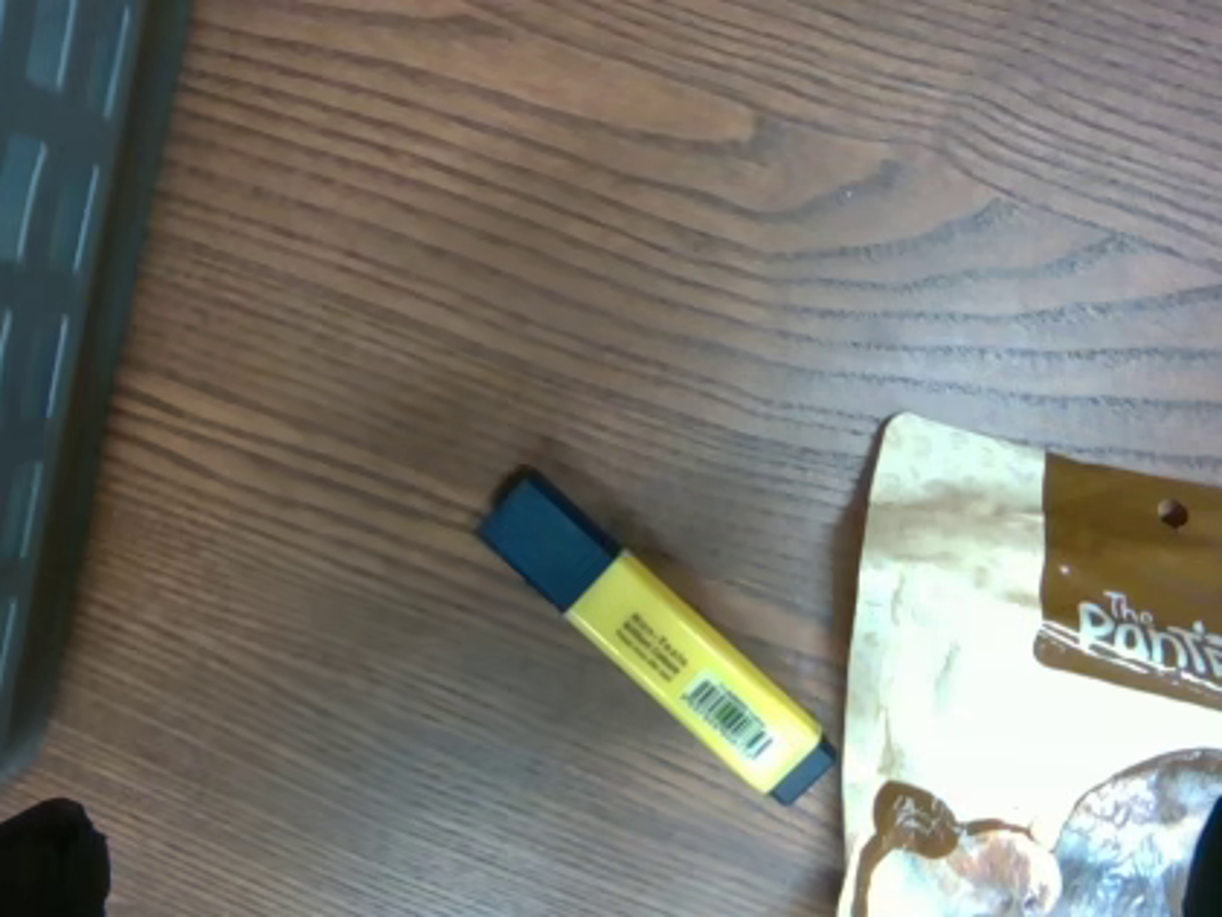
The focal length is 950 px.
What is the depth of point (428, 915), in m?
0.29
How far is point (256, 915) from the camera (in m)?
0.29
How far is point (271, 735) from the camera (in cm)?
28.5
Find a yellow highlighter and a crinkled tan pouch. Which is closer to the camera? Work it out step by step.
Yellow highlighter: pixel (547, 538), depth ≈ 25.2 cm
Crinkled tan pouch: pixel (1153, 642), depth ≈ 22.5 cm
Comparison: 22.5 < 25.2
Answer: crinkled tan pouch
